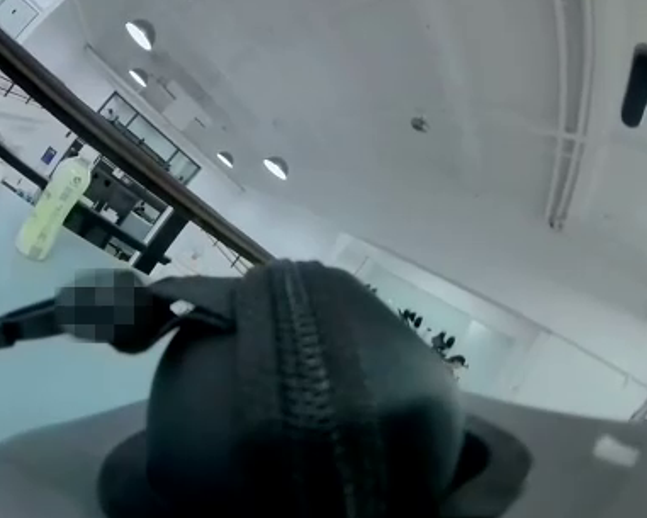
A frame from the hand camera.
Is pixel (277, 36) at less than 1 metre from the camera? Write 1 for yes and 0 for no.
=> 0
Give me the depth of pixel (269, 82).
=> 4.16 metres
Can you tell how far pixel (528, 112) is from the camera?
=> 2.06 metres
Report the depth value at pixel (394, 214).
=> 4.24 metres
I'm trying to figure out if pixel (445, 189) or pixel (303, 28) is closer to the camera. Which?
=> pixel (303, 28)
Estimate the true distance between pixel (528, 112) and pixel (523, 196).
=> 1.34 metres
